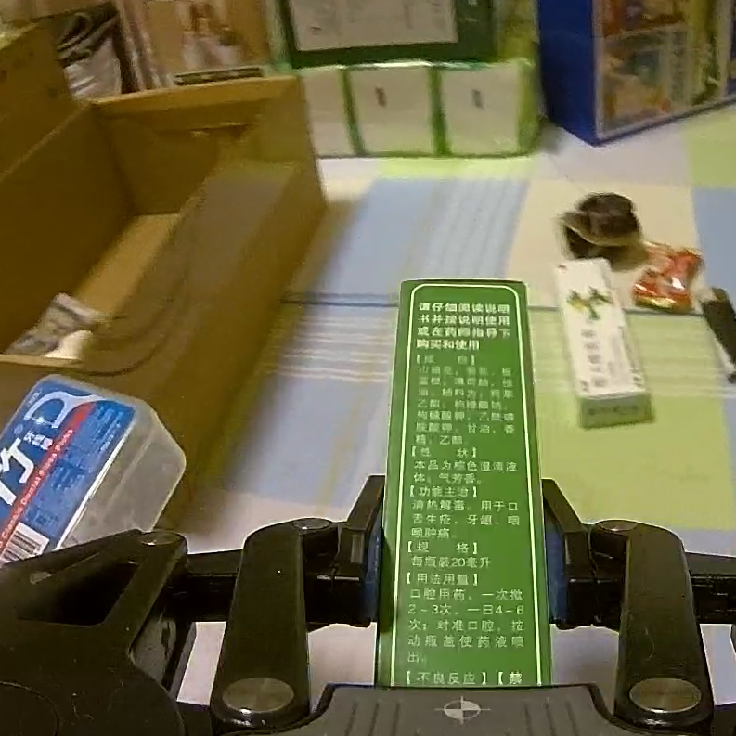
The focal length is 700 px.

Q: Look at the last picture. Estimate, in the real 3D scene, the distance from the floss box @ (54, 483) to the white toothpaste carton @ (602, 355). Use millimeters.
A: 318 millimeters
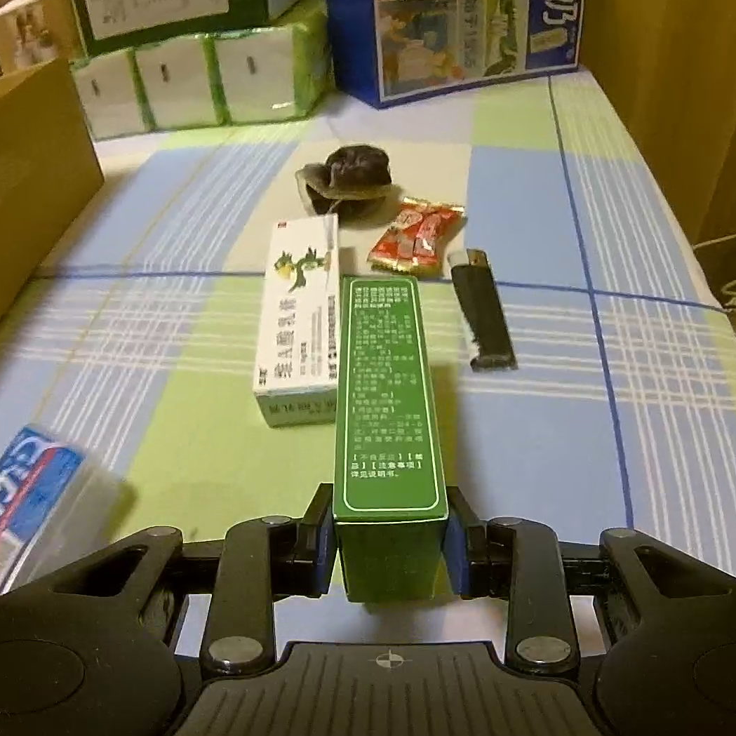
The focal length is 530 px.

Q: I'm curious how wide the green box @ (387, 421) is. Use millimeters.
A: 26 millimeters
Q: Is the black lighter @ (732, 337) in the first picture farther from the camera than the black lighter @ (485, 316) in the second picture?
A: yep
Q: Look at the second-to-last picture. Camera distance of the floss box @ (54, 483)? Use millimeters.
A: 173 millimeters
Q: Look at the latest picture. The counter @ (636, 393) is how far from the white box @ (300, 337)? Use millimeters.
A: 170 millimeters
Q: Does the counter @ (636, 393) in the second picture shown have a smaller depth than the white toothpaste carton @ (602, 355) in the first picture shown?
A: yep
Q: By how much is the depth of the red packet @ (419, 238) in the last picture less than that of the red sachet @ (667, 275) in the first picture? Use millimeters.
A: 180 millimeters
